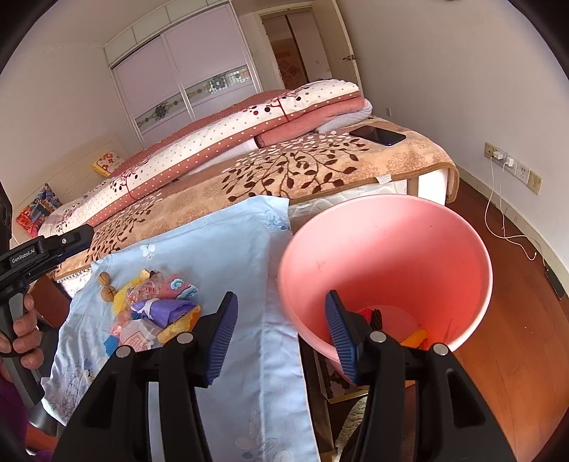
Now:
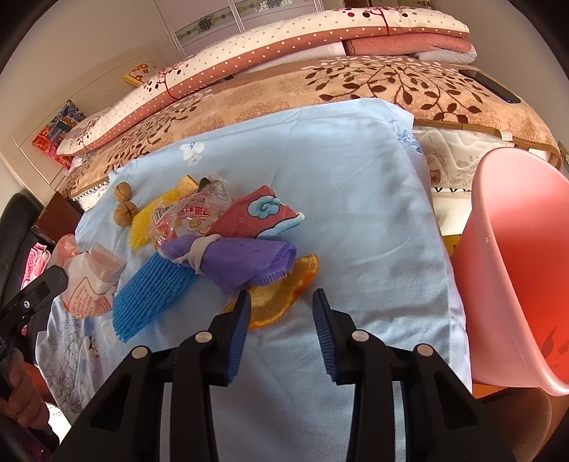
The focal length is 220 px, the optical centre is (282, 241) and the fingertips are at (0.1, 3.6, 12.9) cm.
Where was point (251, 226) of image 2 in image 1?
[172, 294]
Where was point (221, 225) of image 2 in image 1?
[159, 295]
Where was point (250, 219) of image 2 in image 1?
[171, 290]
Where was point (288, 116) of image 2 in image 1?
[203, 221]
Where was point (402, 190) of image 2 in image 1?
[253, 262]
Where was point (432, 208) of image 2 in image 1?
[268, 269]
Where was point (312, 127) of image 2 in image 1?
[215, 228]
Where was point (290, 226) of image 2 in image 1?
[188, 292]
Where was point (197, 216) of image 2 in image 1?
[150, 292]
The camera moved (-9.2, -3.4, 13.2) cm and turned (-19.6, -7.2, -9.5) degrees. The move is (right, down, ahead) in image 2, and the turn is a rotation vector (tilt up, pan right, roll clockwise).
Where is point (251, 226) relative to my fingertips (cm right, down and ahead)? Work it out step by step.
In image 1: (172, 294)
Lens distortion: too large to triangulate
Depth ~ 14.1 cm
Right of the camera = (x - centre x) * depth / focal length = (251 - 282) * 14.1 / 220 = -2.0 cm
Down from the camera = (y - centre y) * depth / focal length = (226 - 241) * 14.1 / 220 = -1.0 cm
Offset = (right, down, depth) - fingertips = (-2.0, -1.0, 14.1) - (0.1, 3.6, 12.9) = (-2.1, -4.6, 1.2) cm
If I closed now, would that point be between the fingertips? no
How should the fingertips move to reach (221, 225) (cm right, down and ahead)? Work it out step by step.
In image 1: (159, 295)
Lens distortion: too large to triangulate
Depth ~ 14.7 cm
Right of the camera = (x - centre x) * depth / focal length = (221 - 282) * 14.7 / 220 = -4.1 cm
Down from the camera = (y - centre y) * depth / focal length = (225 - 241) * 14.7 / 220 = -1.1 cm
Offset = (right, down, depth) - fingertips = (-4.1, -1.1, 14.7) - (0.1, 3.6, 12.9) = (-4.2, -4.7, 1.8) cm
If I closed now, would that point be between the fingertips? no
